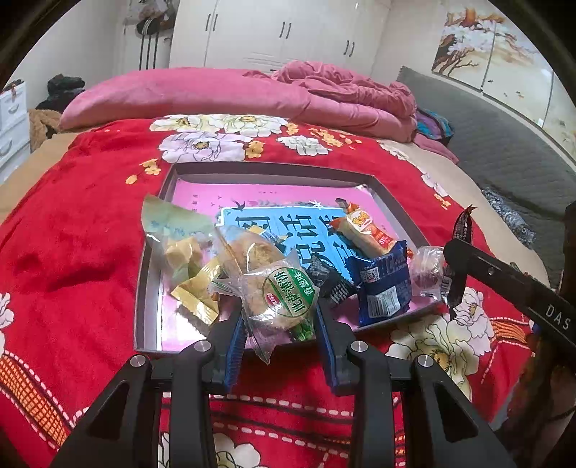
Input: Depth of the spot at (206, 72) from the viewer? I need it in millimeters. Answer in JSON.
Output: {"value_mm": 486}
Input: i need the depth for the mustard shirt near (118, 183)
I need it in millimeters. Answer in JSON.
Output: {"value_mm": null}
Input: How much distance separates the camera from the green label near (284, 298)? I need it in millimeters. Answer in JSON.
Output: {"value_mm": 104}
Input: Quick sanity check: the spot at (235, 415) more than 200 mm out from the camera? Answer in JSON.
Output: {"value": false}
